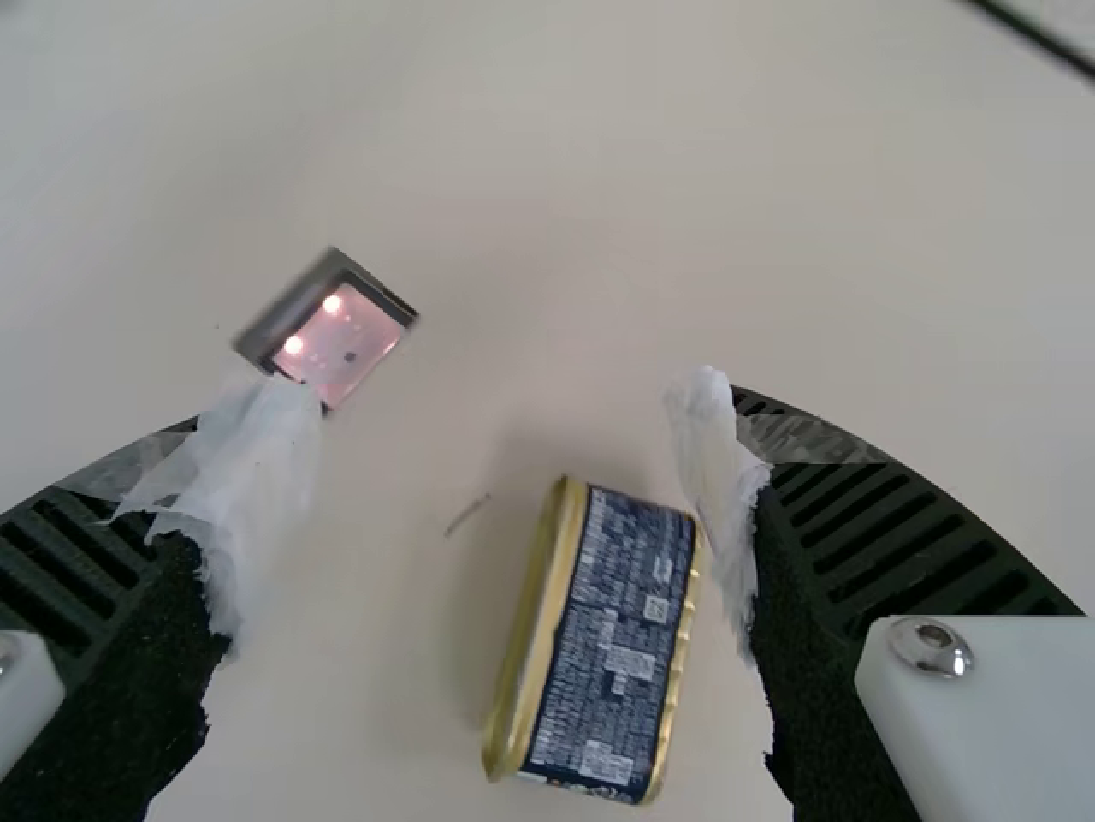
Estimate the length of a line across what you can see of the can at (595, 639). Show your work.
Real span: about 8.9 cm
Opposite edges: (568, 787), (622, 496)
Span in pixels = sqrt((622 - 568)^2 + (787 - 496)^2) = 296 px
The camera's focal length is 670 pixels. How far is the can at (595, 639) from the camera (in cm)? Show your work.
Distance = focal length * real span / span in pixels = 670 * 8.9 / 296 = 20.1 cm
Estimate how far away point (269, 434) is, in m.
0.109
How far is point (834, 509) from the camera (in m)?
0.091
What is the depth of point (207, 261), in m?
0.277
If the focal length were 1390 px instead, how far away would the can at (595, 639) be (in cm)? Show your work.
Distance = focal length * real span / span in pixels = 1390 * 8.9 / 296 = 41.8 cm
